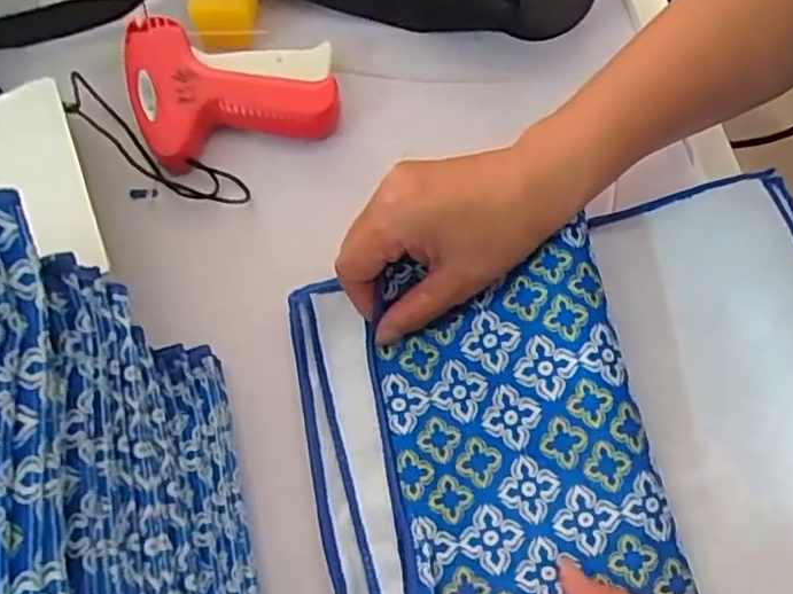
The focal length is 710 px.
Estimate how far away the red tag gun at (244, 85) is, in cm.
44.3
